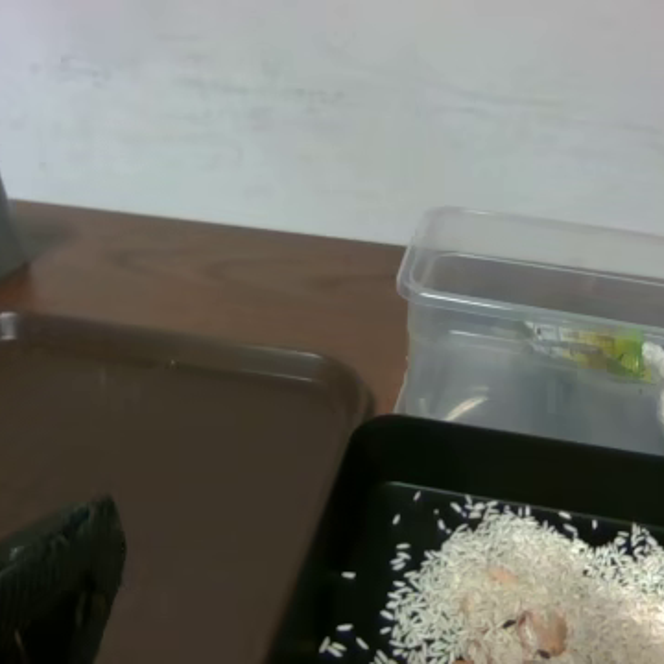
Is the brown tray @ column 35, row 414 left or right of the robot hand?
Answer:
left
How far is the fingertip position from the black tray @ column 412, row 454? Answer in centimeters.
Answer:
23.0 centimetres
